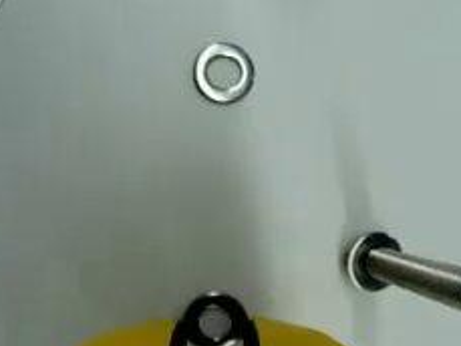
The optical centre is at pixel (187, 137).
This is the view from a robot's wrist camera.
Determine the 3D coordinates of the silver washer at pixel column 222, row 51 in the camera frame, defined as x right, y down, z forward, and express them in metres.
(0.009, -0.026, 0.131)
